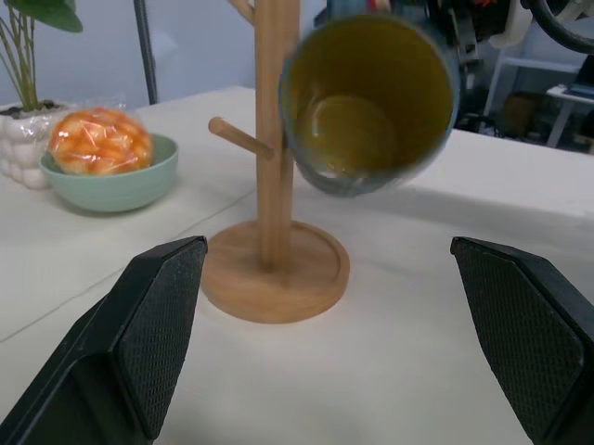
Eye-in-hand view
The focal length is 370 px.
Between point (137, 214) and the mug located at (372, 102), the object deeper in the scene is point (137, 214).
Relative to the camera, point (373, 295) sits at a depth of 30 cm.
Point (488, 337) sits 8 cm from the camera.
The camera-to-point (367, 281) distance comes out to 31 cm.
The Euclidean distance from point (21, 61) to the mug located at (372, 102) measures 42 cm.
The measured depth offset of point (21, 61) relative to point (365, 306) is 12 cm.
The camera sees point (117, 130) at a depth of 38 cm.
